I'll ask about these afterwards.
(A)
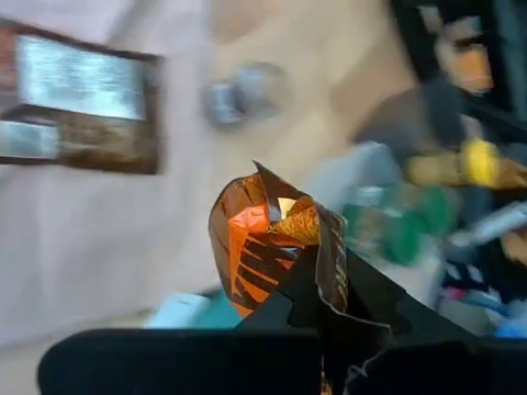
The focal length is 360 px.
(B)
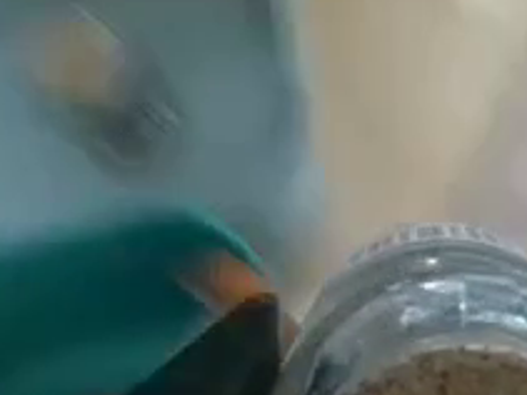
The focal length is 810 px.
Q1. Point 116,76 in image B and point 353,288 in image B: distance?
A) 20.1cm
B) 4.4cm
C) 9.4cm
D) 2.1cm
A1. A) 20.1cm

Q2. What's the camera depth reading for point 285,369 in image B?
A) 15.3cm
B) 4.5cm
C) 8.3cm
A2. C) 8.3cm

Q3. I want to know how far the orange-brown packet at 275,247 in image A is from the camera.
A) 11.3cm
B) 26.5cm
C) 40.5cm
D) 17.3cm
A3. A) 11.3cm

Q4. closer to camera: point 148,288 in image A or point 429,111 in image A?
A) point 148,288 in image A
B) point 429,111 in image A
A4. A) point 148,288 in image A

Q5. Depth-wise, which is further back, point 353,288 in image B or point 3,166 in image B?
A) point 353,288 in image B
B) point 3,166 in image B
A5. B) point 3,166 in image B

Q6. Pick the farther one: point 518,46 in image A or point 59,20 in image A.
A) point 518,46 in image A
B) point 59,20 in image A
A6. A) point 518,46 in image A

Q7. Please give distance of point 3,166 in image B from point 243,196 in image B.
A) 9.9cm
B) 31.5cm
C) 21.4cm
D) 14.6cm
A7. A) 9.9cm

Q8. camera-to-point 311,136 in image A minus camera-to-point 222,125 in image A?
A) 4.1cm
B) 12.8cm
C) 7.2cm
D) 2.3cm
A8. C) 7.2cm

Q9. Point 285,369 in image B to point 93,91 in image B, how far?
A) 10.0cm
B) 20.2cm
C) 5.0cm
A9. B) 20.2cm

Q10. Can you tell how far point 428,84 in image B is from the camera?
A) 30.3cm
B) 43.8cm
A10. A) 30.3cm

